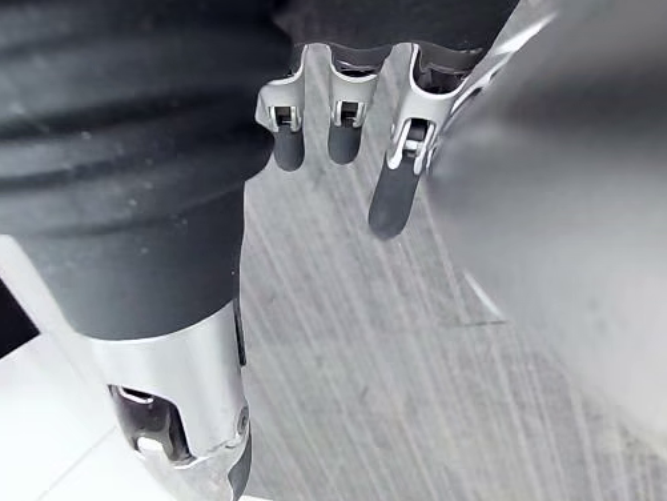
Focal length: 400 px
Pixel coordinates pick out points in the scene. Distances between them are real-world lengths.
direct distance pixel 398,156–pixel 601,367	82 millimeters.
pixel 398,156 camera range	140 millimeters.
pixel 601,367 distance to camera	105 millimeters.
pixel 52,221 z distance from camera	50 millimeters.
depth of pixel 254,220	833 millimeters.
